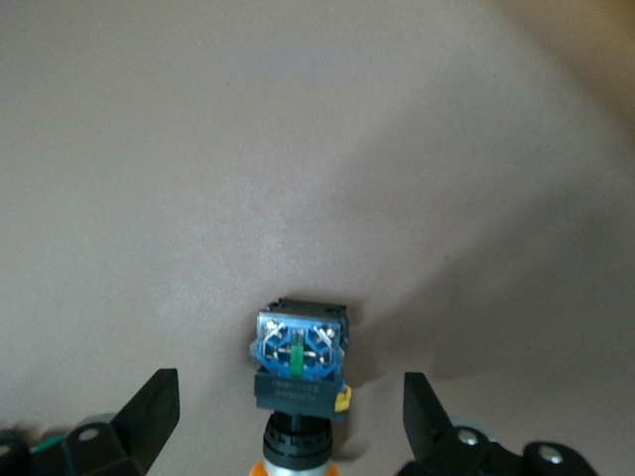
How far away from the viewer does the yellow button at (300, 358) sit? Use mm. 146 mm or so.
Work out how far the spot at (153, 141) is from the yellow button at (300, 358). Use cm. Somewhere around 12.4 cm.
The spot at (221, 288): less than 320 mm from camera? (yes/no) Yes.
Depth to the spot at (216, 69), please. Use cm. 17.6 cm from the camera.
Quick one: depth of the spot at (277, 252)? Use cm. Roughly 17.8 cm.
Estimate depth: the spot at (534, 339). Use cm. Roughly 16.1 cm from the viewpoint.
